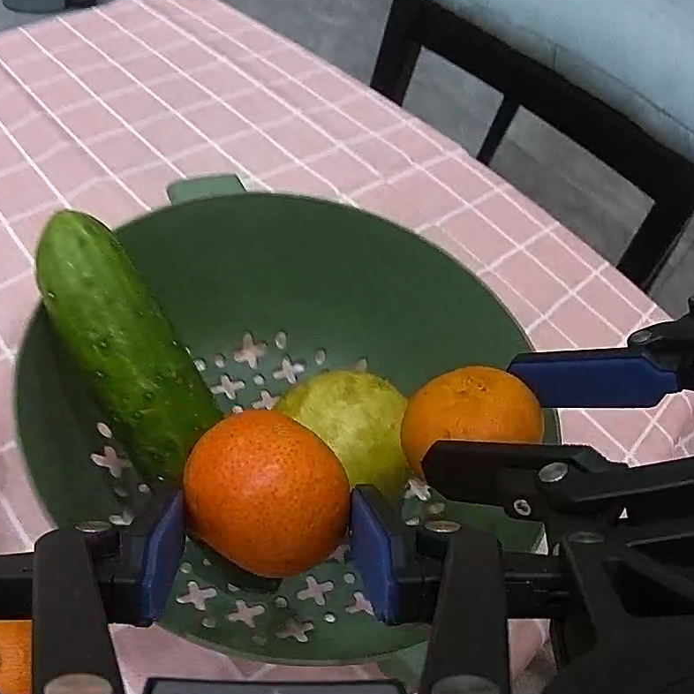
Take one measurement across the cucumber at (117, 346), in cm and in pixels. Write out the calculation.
True size ≈ 3.5 cm
Endpoints: (77, 371), (166, 317)
Apparent size = √((166 − 77)² + (371 − 317)²) = 104 px
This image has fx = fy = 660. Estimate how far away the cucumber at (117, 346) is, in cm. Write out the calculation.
Depth = focal length × true size ÷ apparent size = 660 × 3.5 ÷ 104 = 22.2 cm
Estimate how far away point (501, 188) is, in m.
0.45
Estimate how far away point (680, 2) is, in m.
0.57
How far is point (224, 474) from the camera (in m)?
0.14
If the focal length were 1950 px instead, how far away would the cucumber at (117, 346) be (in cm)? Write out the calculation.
Depth = focal length × true size ÷ apparent size = 1950 × 3.5 ÷ 104 = 65.6 cm
